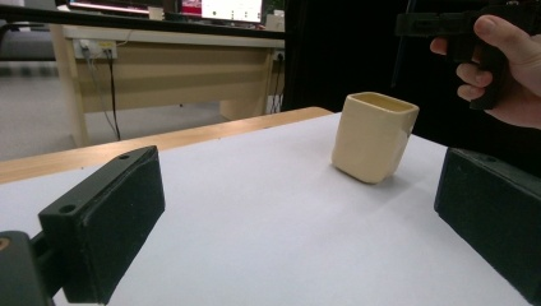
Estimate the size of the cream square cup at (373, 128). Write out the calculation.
Real span ≈ 13.3 cm
Edge pixels: (357, 178), (385, 96)
Span in the image = sqrt((385 - 357)^2 + (178 - 96)^2) = 87 px
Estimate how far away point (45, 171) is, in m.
0.36
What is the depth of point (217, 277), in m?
0.23
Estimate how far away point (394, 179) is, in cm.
42.4
